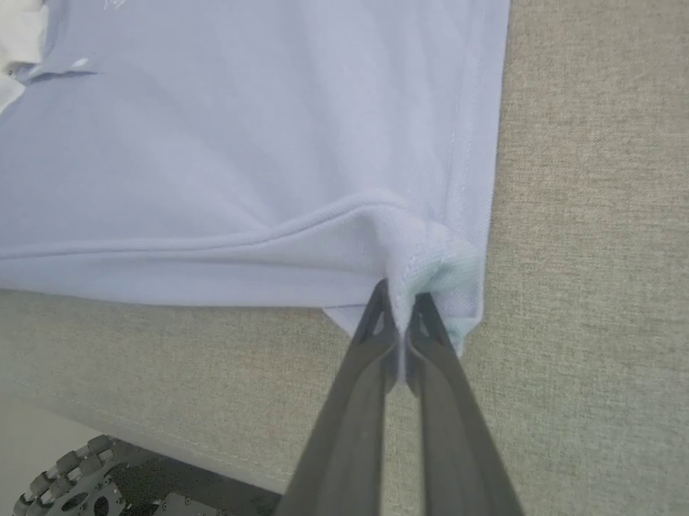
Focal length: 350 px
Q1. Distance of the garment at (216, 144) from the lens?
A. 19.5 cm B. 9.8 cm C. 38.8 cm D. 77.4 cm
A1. A

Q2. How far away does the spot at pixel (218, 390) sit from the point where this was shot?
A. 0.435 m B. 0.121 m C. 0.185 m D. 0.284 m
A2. C

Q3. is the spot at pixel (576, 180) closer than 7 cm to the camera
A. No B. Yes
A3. A

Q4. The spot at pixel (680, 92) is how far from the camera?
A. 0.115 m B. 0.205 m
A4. A

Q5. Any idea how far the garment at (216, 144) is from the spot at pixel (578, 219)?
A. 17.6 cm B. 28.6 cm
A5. A

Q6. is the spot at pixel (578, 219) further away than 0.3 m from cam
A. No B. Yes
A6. A

